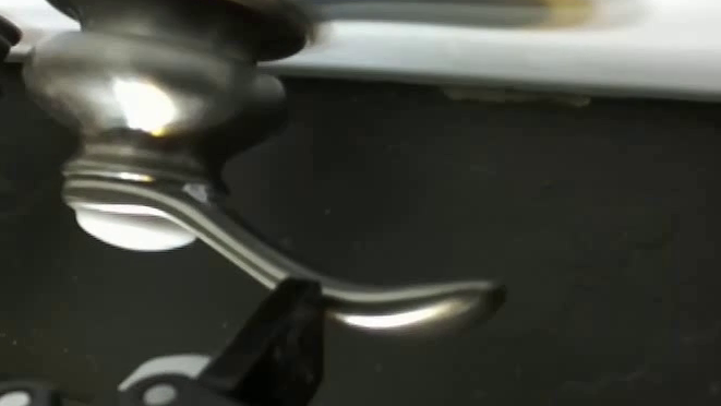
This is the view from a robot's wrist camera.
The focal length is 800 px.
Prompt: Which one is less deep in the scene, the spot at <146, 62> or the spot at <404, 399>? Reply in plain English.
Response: Comparing the spot at <146, 62> with the spot at <404, 399>, the nearer to the camera is the spot at <146, 62>.

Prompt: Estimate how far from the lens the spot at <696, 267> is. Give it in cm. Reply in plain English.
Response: The camera is separated from the spot at <696, 267> by 19.3 cm.

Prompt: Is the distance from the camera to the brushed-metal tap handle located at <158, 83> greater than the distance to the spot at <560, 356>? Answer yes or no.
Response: no

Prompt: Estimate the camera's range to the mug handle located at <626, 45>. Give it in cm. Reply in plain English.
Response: I can't see the mug handle here.

